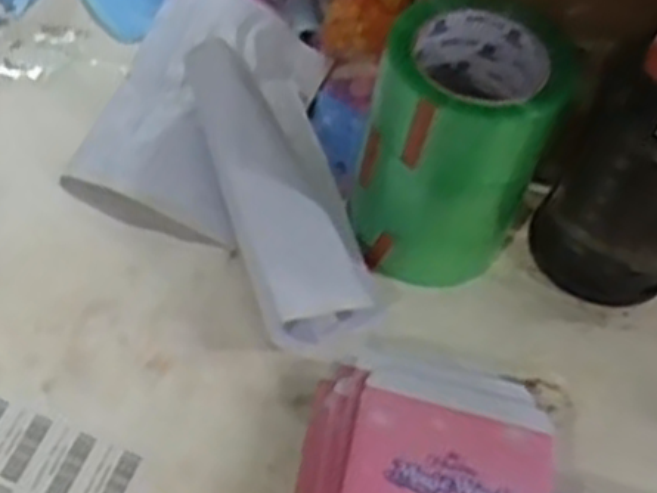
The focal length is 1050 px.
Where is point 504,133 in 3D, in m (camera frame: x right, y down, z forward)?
(0.100, -0.065, 0.628)

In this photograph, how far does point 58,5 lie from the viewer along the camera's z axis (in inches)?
33.60

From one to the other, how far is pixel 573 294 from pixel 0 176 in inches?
15.86

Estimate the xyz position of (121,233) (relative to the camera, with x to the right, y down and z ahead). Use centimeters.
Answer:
(-14.2, -0.9, 71.4)

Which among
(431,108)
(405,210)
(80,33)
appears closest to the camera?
(431,108)

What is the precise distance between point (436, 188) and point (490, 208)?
0.044 meters

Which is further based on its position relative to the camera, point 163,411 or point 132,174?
point 132,174

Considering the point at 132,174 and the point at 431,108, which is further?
the point at 132,174

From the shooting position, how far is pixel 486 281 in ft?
2.420

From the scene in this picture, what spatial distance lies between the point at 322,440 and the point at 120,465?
121 millimetres

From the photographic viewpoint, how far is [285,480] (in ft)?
2.029

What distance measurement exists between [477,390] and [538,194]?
20.8cm

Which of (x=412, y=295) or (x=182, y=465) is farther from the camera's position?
(x=412, y=295)

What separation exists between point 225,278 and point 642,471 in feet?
0.937

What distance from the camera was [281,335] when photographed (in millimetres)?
662

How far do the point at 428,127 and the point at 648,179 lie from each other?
8.21 inches

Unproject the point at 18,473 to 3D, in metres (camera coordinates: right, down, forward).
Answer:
(-0.182, 0.133, 0.599)

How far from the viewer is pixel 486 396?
62.6 cm

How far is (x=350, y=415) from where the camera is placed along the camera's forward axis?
598mm

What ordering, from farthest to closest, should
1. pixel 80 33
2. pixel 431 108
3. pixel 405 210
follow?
pixel 80 33, pixel 405 210, pixel 431 108

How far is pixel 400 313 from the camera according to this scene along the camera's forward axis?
27.69 inches

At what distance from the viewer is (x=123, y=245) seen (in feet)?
2.326

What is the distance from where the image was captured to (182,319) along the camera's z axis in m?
0.682
